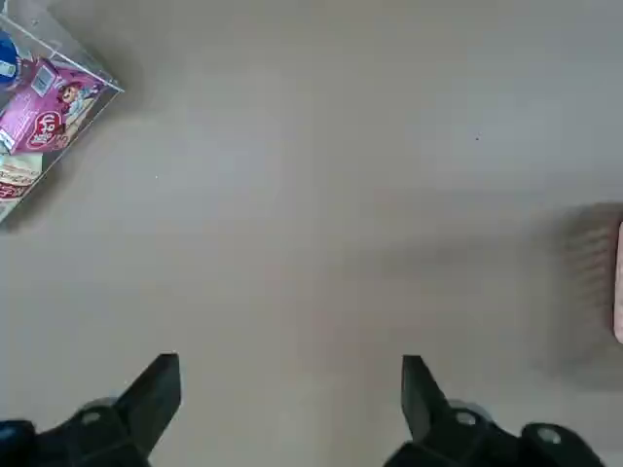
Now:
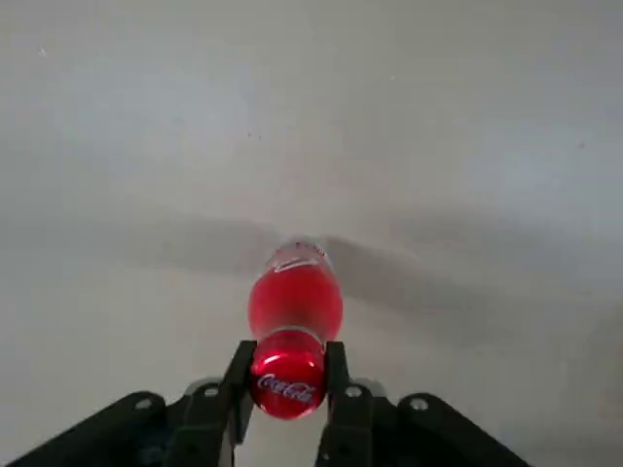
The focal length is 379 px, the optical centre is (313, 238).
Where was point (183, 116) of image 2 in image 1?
[246, 192]
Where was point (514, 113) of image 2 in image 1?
[430, 136]
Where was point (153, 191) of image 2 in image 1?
[239, 239]
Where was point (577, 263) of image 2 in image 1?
[496, 208]
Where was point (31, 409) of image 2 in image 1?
[197, 394]
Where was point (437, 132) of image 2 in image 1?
[391, 159]
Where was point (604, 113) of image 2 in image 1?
[480, 121]
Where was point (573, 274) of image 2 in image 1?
[496, 215]
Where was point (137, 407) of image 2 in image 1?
on the gripper
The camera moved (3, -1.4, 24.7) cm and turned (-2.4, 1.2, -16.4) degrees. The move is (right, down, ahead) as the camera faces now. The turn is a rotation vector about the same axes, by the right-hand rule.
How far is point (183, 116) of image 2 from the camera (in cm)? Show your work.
Match in image 1: (246, 192)
Lens distortion: small
Corrected for the turn = (246, 192) rotated by (2.4, -1.2, 16.4) degrees = (256, 157)
Disparity in x = 256 - 183 = 73 px
Pixels from centre = 256 - 313 = -57 px
Depth = (focal length * move right - pixels from centre * move ahead) / disparity = (379 * 3 - (-57) * 24.7) / 73 = (1137 - (-1407.9)) / 73 = 2544.9 / 73 = 34.9 cm
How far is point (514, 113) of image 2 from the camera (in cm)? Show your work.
Match in image 1: (430, 136)
Lens distortion: small
Corrected for the turn = (430, 136) rotated by (2.4, -1.2, 16.4) degrees = (449, 156)
Disparity in x = 449 - 514 = -65 px
Pixels from centre = 449 - 313 = 136 px
Depth = (focal length * move right - pixels from centre * move ahead) / disparity = (379 * 3 - 136 * 24.7) / (-65) = (1137 - 3359.2) / (-65) = -2222.2 / (-65) = 34.2 cm
